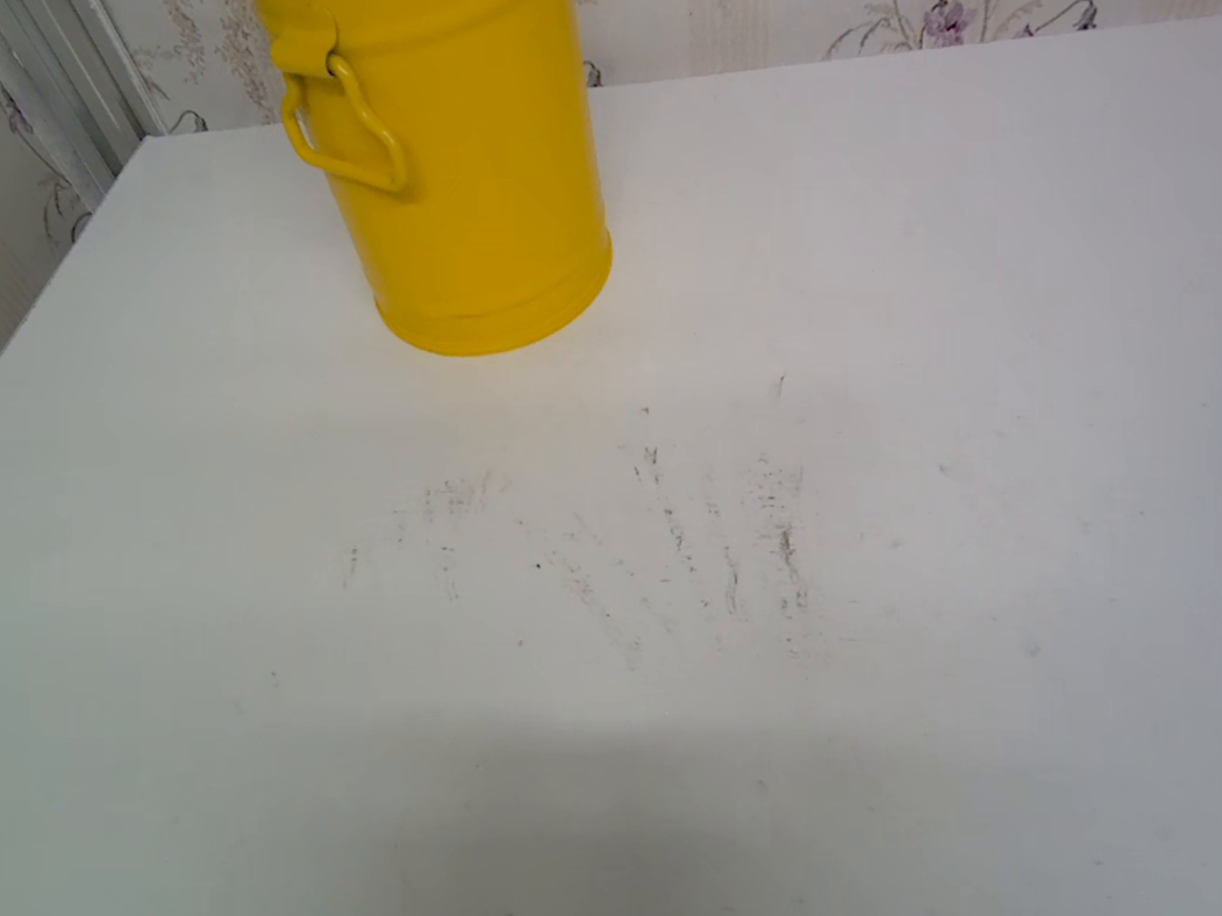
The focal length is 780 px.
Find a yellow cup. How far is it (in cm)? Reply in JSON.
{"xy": [428, 40], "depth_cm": 20.3}
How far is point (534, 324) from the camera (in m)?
0.271
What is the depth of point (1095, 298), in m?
0.255
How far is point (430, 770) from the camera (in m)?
0.189
